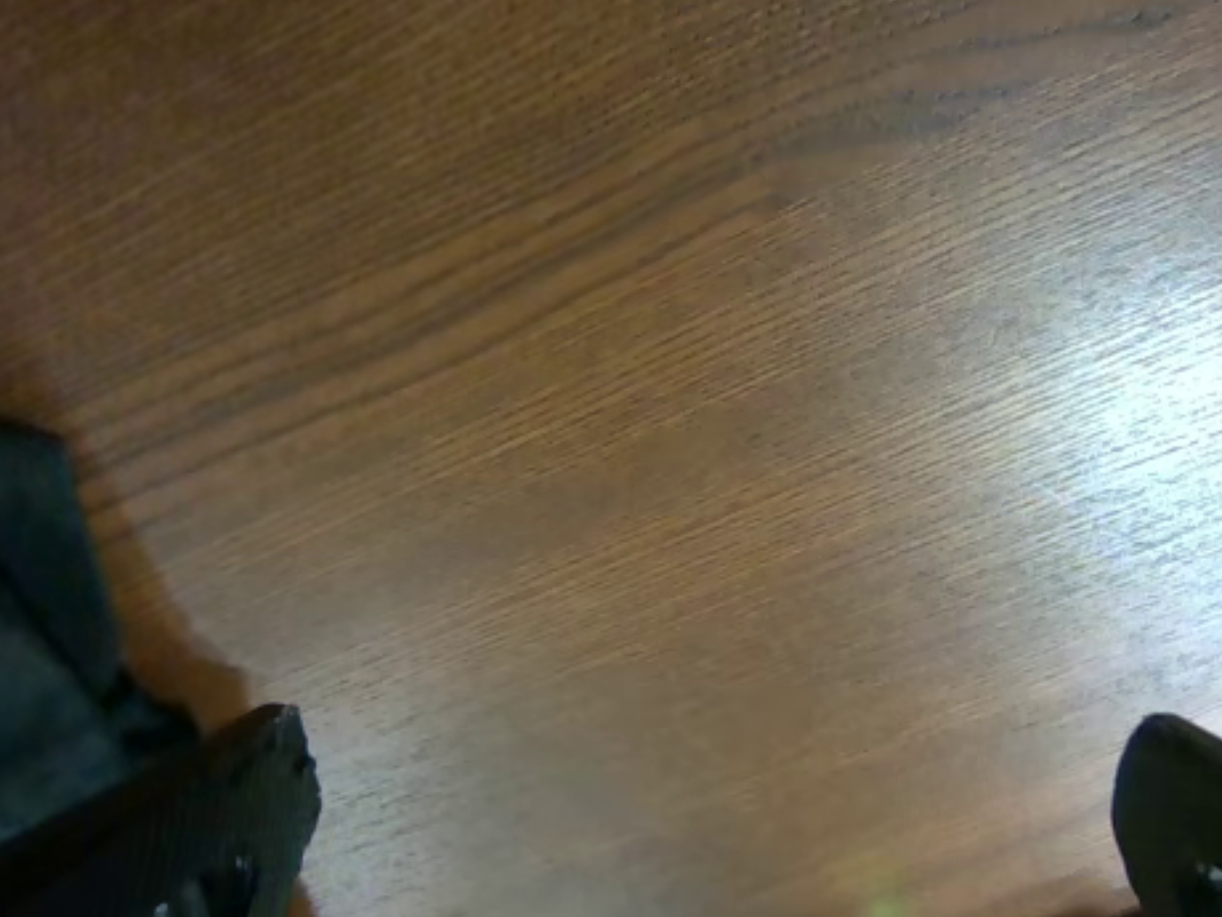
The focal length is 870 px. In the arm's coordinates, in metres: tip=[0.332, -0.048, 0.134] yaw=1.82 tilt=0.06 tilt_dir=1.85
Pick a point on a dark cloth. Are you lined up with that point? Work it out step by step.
Dark cloth: pixel (17, 721)
Going straight down, the gripper lands at: (682, 343)
Offset right in the image ≈ -0.206 m
Offset up in the image ≈ -0.117 m
Image right, in the arm's axes = (cos(yaw), sin(yaw)) = (cos(1.82), sin(1.82)) = (-0.247, 0.969)
Image up, in the arm's axes = (-sin(yaw), cos(yaw)) = (-0.969, -0.247)
Move = offset right * image right + offset up * image up = -0.206 * (-0.247, 0.969) + (-0.117) * (-0.969, -0.247) = (0.164, -0.171) m
Target = tip + move = (0.332, -0.048) + (0.164, -0.171) = (0.496, -0.219) m
Distance to move = sqrt(0.164^2 + (-0.171)^2) = 0.237 m
Lined up (within 0.02 m)? 0.237 >= 0.02, so no
